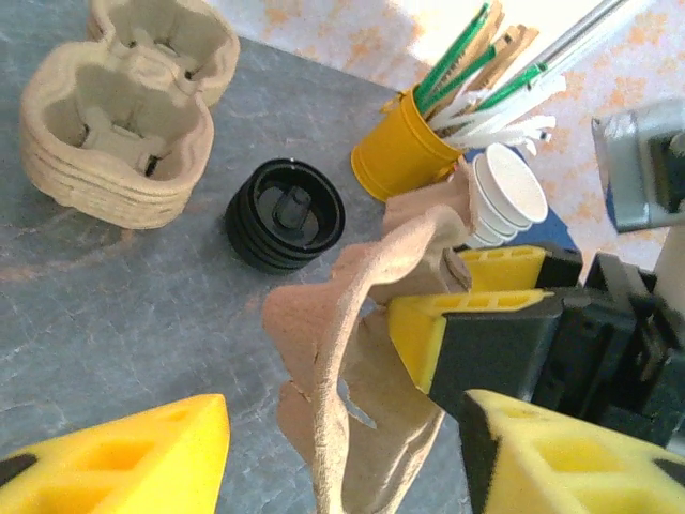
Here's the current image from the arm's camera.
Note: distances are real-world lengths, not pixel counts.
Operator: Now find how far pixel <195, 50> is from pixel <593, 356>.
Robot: 0.385m
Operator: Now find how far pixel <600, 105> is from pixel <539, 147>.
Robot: 0.115m
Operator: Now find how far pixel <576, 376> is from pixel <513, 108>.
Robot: 0.384m
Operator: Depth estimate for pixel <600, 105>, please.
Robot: 0.701m
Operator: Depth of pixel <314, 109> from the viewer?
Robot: 0.535m
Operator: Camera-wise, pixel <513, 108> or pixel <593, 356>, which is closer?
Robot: pixel <593, 356>
